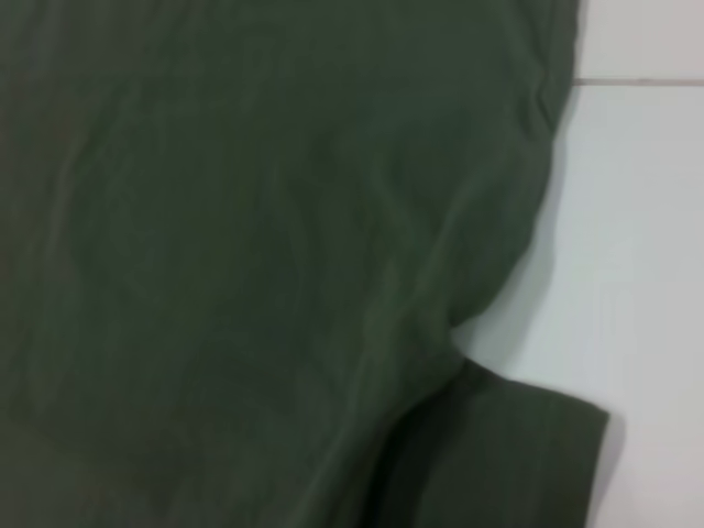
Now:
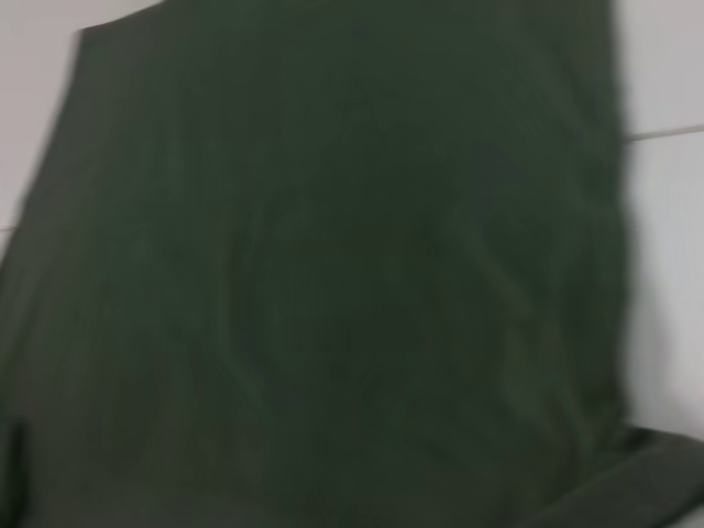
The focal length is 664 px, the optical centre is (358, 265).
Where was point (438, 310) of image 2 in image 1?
[301, 237]
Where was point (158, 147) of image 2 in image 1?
[17, 18]
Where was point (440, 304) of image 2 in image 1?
[305, 230]
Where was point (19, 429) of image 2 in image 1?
out of view
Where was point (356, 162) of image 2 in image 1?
[243, 64]
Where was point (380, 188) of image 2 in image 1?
[263, 96]
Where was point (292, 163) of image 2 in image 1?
[168, 55]
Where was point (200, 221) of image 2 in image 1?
[44, 103]
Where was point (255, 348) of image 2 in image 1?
[73, 252]
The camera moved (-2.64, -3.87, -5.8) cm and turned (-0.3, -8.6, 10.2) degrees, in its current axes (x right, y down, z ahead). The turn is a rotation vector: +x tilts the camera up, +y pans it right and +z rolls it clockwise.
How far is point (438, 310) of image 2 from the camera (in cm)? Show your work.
Same point in image 1: (301, 237)
Lens distortion: small
Corrected for the turn = (301, 237) rotated by (0.3, 8.6, -10.2) degrees = (396, 235)
Parallax in y = 235 - 310 = -75 px
Pixels from centre = 235 - 265 = -30 px
Depth = (focal length × move down - pixels from centre × move ahead) / parallax = (664 × (-3.87) - (-30) × (-5.8)) / (-75) = (-2569.68 - 174) / (-75) = -2743.68 / (-75) = 36.6 cm
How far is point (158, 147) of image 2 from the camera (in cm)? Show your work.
Same point in image 1: (17, 18)
Lens distortion: small
Corrected for the turn = (17, 18) rotated by (0.3, 8.6, -10.2) degrees = (99, 82)
Parallax in y = 82 - 147 = -65 px
Pixels from centre = 82 - 265 = -183 px
Depth = (focal length × move down - pixels from centre × move ahead) / parallax = (664 × (-3.87) - (-183) × (-5.8)) / (-65) = (-2569.68 - 1061.4) / (-65) = -3631.08 / (-65) = 55.9 cm
